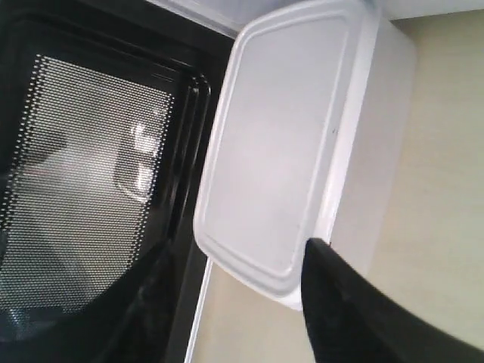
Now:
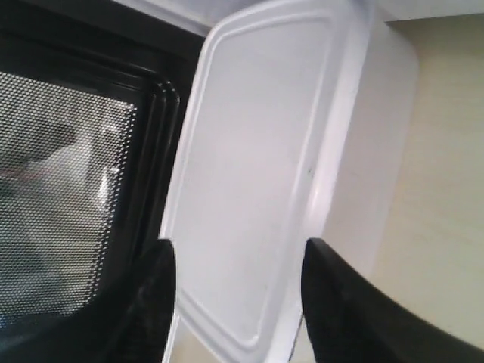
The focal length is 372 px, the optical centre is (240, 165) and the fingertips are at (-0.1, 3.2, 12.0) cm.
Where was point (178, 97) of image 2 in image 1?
[210, 87]
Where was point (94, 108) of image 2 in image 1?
[137, 96]
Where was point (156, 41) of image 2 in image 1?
[193, 40]
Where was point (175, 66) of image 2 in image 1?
[208, 62]
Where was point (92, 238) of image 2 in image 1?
[126, 224]
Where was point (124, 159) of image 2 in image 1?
[162, 145]
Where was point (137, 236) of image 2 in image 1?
[170, 216]
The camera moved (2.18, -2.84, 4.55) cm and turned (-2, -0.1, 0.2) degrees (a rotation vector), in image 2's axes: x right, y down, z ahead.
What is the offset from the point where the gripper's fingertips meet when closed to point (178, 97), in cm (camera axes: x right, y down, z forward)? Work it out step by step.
In image 1: (210, 87)
Lens distortion: small
Without the rotation = (210, 87) rotated by (2, 0.1, -0.2) degrees = (210, 73)
Disparity in x = 210 − 178 = 32 px
Pixels from centre = 210 − 240 = -30 px
Depth = (focal length × move right − pixels from centre × move ahead) / disparity = (372 × 2.18 − (-30) × 4.55) / 32 = (810.96 − (-136.5)) / 32 = 947.46 / 32 = 29.6 cm
Right of the camera = (x − centre x) × depth / focal length = (178 − 240) × 29.6 / 372 = -4.9 cm
Down from the camera = (y − centre y) × depth / focal length = (97 − 165) × 29.6 / 372 = -5.4 cm
Offset = (right, down, depth) − fingertips = (-4.9, -5.4, 29.6) − (-0.1, 3.2, 12.0) = (-4.8, -8.6, 17.6) cm
Between the fingers? no
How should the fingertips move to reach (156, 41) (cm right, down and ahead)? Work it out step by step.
In image 1: (193, 40)
Lens distortion: small
Without the rotation = (193, 40) rotated by (2, 0.1, -0.2) degrees = (193, 26)
Disparity in x = 193 − 156 = 37 px
Pixels from centre = 193 − 240 = -47 px
Depth = (focal length × move right − pixels from centre × move ahead) / disparity = (372 × 2.18 − (-47) × 4.55) / 37 = (810.96 − (-213.85)) / 37 = 1024.81 / 37 = 27.7 cm
Right of the camera = (x − centre x) × depth / focal length = (156 − 240) × 27.7 / 372 = -6.3 cm
Down from the camera = (y − centre y) × depth / focal length = (41 − 165) × 27.7 / 372 = -9.2 cm
Offset = (right, down, depth) − fingertips = (-6.3, -9.2, 27.7) − (-0.1, 3.2, 12.0) = (-6.2, -12.4, 15.7) cm
Between the fingers? no
